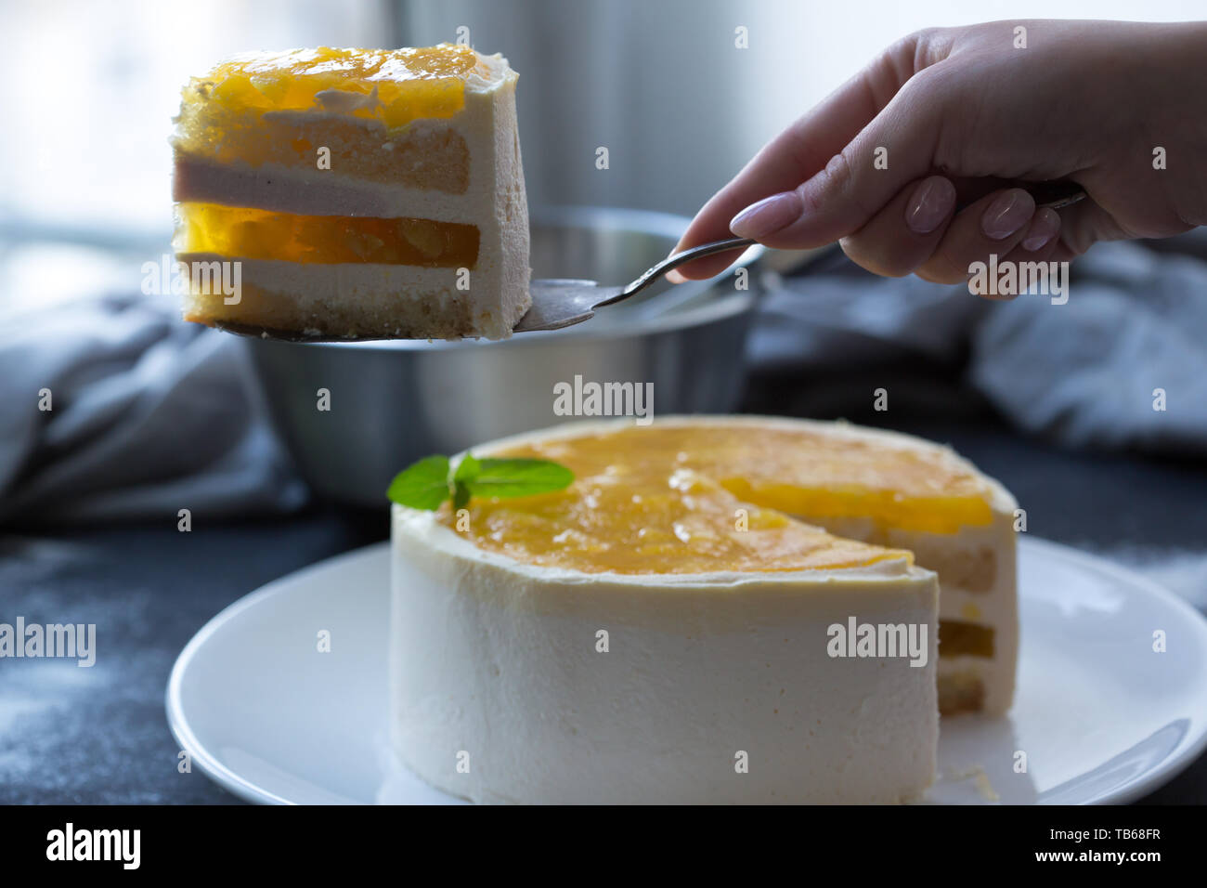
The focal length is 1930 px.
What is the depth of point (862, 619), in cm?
50.9
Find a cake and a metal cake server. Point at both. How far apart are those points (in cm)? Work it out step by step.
Cake: pixel (704, 615), depth ≈ 50.4 cm
Metal cake server: pixel (594, 295), depth ≈ 50.0 cm
Offset across the image ≈ 8.8 cm
Depth offset = 50.4 − 50.0 = 0.4 cm
Total distance = √(offset across the image² + depth offset²) = √(8.8² + 0.4²) = 8.8 cm
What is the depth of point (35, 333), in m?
0.754
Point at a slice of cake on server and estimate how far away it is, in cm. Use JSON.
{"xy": [356, 193], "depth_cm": 48.1}
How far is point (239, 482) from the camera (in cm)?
75.1
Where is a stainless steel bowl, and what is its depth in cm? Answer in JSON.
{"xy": [507, 371], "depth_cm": 65.2}
